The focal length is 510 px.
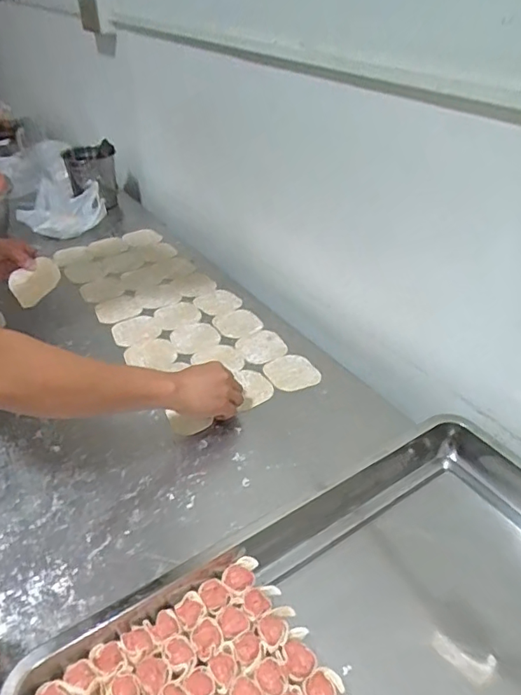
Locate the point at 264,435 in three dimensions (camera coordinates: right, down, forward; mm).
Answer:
(5, 124, 712)

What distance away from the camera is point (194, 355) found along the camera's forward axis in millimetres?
842

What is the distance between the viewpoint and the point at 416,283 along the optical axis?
29.43 inches

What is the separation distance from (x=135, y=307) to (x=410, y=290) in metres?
0.497

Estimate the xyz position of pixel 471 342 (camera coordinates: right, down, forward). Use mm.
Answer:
(277, -7, 671)

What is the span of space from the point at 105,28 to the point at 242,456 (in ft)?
3.112

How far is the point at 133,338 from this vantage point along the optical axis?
34.51 inches

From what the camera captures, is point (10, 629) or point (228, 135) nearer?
point (10, 629)

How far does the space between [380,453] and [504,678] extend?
0.815ft

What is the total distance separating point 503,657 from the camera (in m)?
0.500

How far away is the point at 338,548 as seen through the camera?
57.9cm

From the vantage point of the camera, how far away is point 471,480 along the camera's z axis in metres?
0.674

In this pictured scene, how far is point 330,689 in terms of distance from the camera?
0.441 m

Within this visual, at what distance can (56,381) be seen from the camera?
530 millimetres

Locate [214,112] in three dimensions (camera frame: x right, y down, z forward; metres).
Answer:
(-0.102, -0.519, 1.124)

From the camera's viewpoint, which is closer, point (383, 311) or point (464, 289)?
point (464, 289)

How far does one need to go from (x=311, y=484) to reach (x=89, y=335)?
47.4 cm

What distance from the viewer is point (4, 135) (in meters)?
1.612

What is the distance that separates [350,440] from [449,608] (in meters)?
0.220

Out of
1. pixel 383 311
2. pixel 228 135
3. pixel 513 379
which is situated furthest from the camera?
pixel 228 135

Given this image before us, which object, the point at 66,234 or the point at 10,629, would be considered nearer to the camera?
the point at 10,629

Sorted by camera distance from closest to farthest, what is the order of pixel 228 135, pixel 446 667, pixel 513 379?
pixel 446 667 → pixel 513 379 → pixel 228 135

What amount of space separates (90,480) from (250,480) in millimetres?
203
